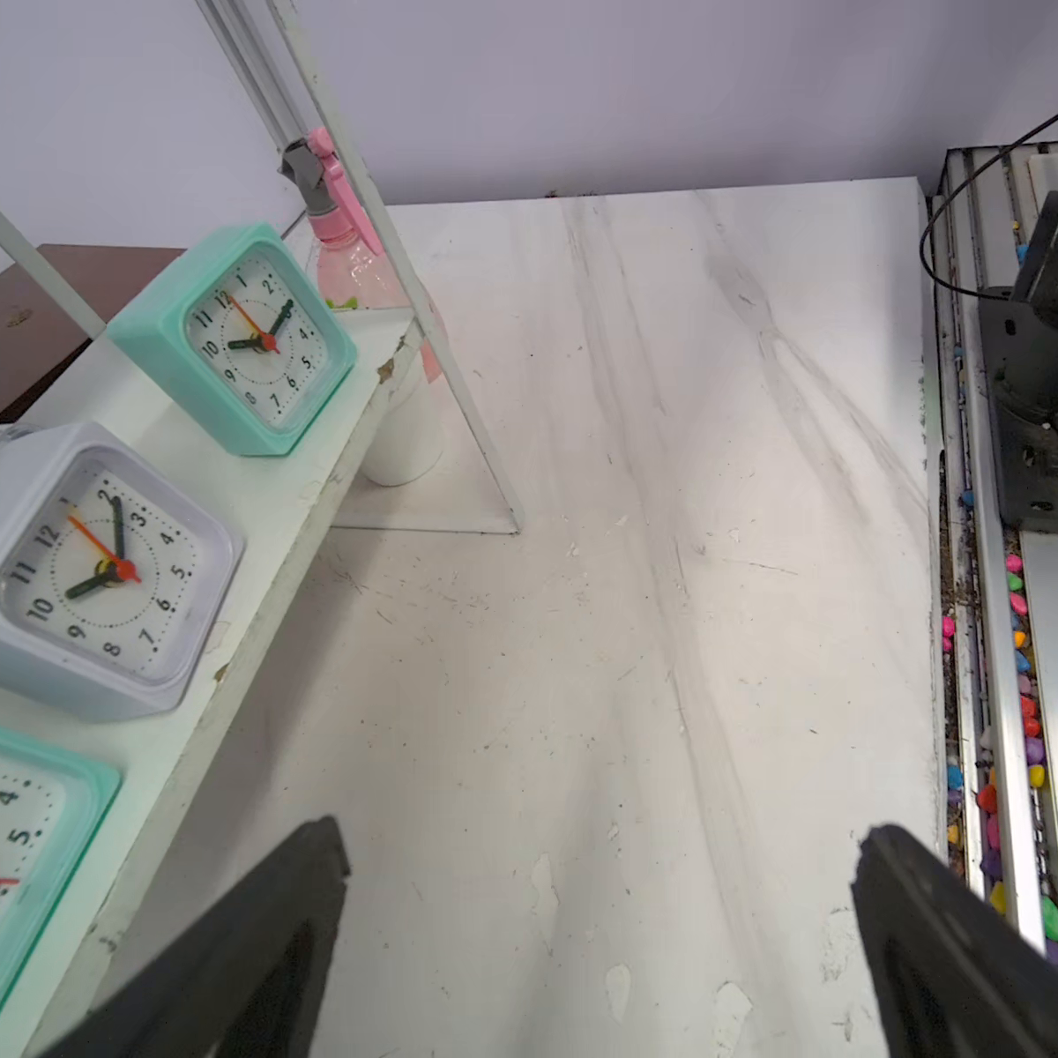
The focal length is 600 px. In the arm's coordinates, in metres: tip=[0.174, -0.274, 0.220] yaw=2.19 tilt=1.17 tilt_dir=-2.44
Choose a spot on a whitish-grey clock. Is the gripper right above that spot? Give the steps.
Whitish-grey clock: at (69, 568)
Spot straight below the gripper: (711, 977)
Offset right in the picture ≈ -0.146 m
Offset up in the picture ≈ 0.072 m
Picture right, in the arm's axes = (cos(yaw), sin(yaw)) = (cos(2.19), sin(2.19)) = (-0.580, 0.814)
Picture up, in the arm's axes = (-sin(yaw), cos(yaw)) = (-0.814, -0.580)
Move = offset right * picture right + offset up * picture up = -0.146 * (-0.580, 0.814) + 0.072 * (-0.814, -0.580) = (0.026, -0.161) m
Target = tip + move = (0.174, -0.274) + (0.026, -0.161) = (0.200, -0.435) m
Distance to move = sqrt(0.026^2 + (-0.161)^2) = 0.163 m
Lined up (within 0.02 m)? 0.163 >= 0.02, so no
